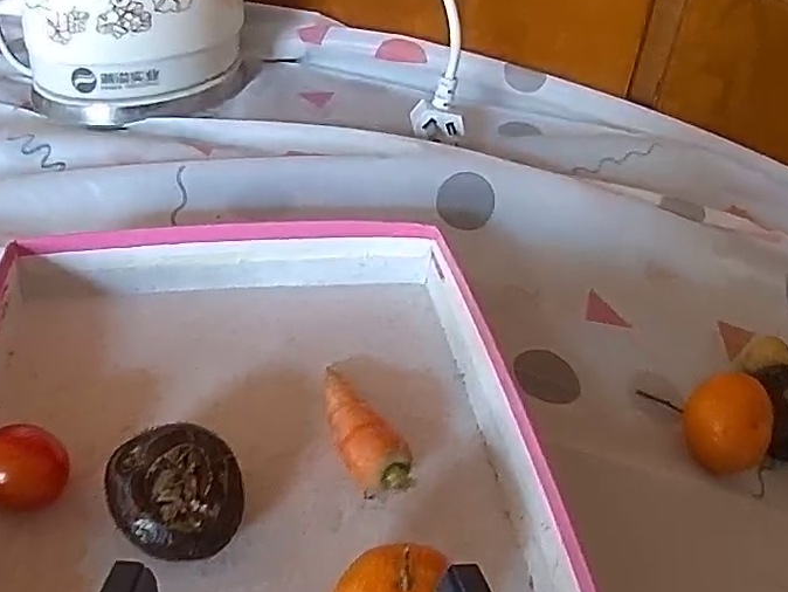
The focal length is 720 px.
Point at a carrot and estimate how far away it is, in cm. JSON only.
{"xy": [364, 444], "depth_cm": 23.3}
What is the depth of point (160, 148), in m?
0.378
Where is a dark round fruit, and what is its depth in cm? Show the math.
Position in the image: (173, 491)
Edges: (106, 503), (244, 483)
Span in pixels = √((244 - 106)² + (503 - 483)²) = 139 px
Real span ≈ 4.3 cm
Distance from the camera = focal length · real span / span in pixels = 720 · 4.3 / 139 = 22.3 cm
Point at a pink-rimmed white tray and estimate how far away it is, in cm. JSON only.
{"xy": [515, 418], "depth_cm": 23.4}
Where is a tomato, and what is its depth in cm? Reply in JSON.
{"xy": [22, 466], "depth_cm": 21.6}
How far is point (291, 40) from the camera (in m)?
0.489
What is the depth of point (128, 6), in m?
0.374
